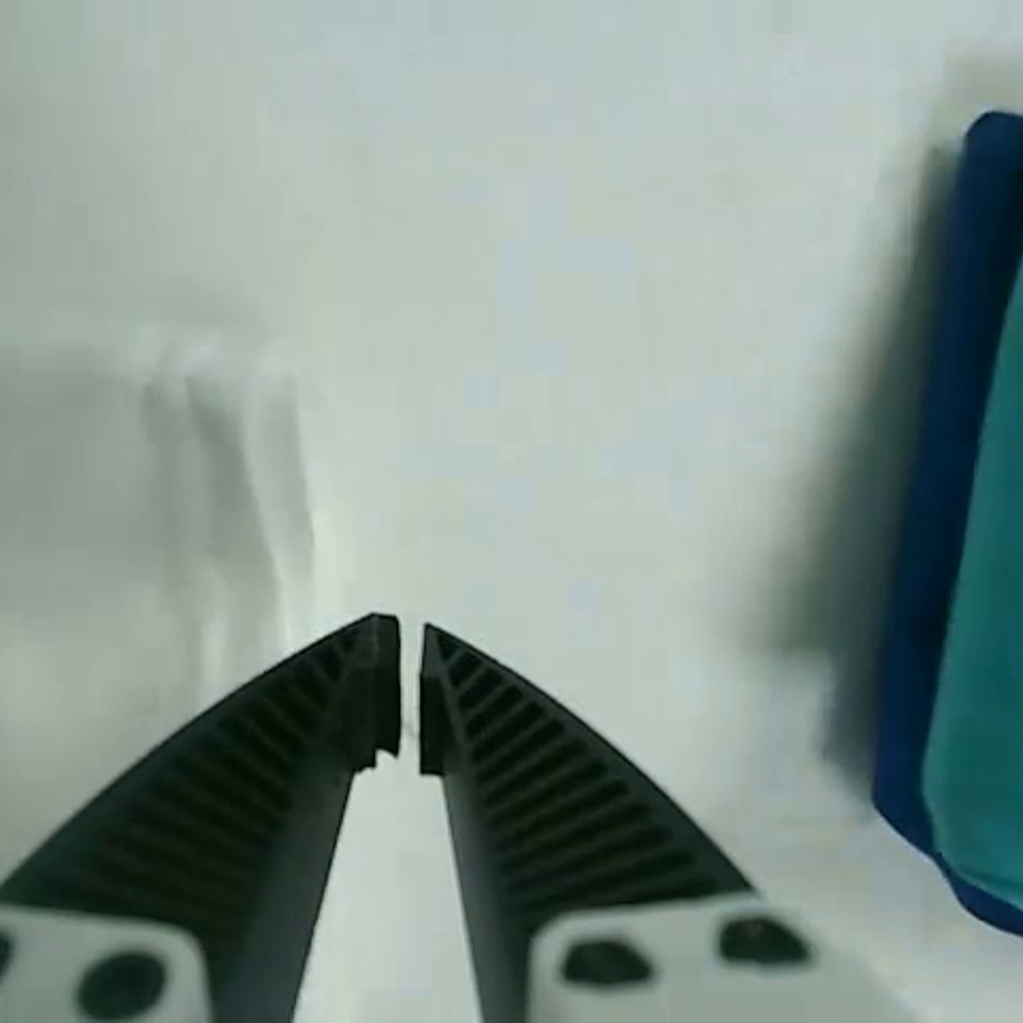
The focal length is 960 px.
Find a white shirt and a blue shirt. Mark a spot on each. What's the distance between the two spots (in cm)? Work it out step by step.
White shirt: pixel (24, 595), depth ≈ 18.7 cm
Blue shirt: pixel (947, 472), depth ≈ 16.8 cm
Gap across the image ≈ 17.1 cm
Depth gap = 18.7 - 16.8 = 1.9 cm
Distance = √(gap across the image² + depth gap²) = √(17.1² + 1.9²) = 17.2 cm
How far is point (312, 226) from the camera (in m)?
0.181
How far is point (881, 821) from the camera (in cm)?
18.6
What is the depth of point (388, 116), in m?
0.180
